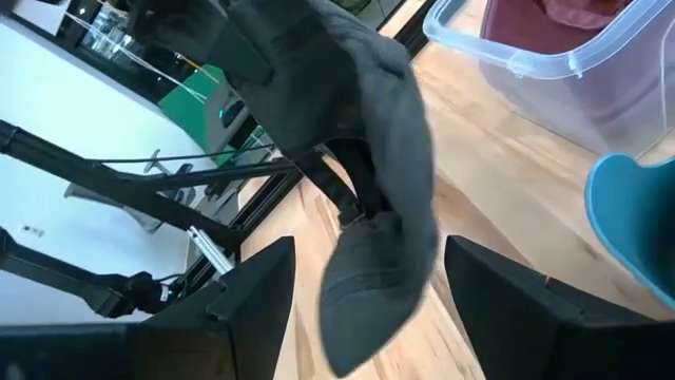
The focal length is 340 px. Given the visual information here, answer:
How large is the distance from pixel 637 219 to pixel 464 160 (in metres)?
0.219

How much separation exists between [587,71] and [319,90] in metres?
0.152

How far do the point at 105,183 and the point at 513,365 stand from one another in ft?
2.196

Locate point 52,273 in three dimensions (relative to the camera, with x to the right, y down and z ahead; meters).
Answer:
(-0.500, 0.143, 0.584)

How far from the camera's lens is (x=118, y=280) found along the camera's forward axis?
0.738m

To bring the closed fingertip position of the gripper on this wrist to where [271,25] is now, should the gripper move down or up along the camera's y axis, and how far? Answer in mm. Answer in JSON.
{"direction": "up", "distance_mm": 114}

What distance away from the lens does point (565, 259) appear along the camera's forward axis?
28.1cm

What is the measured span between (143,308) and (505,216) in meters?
0.774

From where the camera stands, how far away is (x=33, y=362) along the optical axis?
0.116 feet

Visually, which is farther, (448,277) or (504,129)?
(504,129)

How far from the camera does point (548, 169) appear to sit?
328 millimetres

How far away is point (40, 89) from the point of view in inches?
107.40

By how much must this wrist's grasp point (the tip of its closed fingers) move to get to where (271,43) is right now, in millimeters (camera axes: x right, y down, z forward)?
(-52, -105, 91)

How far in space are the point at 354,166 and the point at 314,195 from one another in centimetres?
40.6

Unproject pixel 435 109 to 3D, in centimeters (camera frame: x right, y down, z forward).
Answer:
(13.4, -11.8, 48.9)

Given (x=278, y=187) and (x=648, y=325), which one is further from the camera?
(x=278, y=187)

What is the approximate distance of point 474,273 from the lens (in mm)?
86

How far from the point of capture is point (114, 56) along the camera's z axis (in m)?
3.086

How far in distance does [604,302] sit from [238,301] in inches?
2.72

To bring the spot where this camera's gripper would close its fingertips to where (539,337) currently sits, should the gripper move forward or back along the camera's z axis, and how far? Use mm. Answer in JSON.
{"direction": "back", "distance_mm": 45}

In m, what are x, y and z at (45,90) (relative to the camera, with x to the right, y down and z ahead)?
(-2.407, -0.821, 2.749)

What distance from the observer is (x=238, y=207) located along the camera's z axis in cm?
80.4

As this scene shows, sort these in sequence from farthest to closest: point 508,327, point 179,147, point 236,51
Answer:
point 179,147, point 236,51, point 508,327

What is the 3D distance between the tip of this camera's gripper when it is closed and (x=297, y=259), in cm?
46.3

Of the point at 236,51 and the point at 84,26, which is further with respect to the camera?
the point at 84,26

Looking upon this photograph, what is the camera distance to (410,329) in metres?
0.352

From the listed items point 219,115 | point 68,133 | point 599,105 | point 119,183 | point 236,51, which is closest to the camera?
point 236,51
